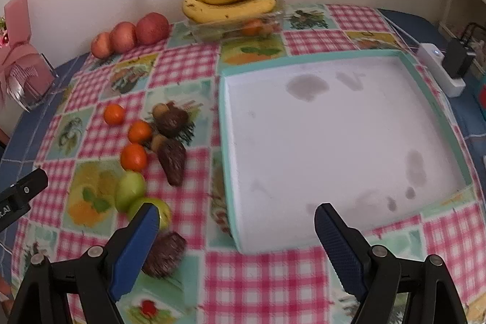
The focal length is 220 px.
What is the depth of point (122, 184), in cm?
22.8
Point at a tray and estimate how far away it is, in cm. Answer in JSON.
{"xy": [350, 130], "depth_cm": 24.3}
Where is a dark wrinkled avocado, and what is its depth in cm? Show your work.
Location: (171, 152)
Opposite edges: (169, 183), (172, 139)
Size in the image = √((172 − 169)² + (183 − 139)²) = 44 px
Physical size ≈ 5.2 cm
Depth = focal length × physical size / size in the image = 220 × 5.2 / 44 = 26.0 cm
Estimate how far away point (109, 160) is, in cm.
29.5
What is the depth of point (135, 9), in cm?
45.0
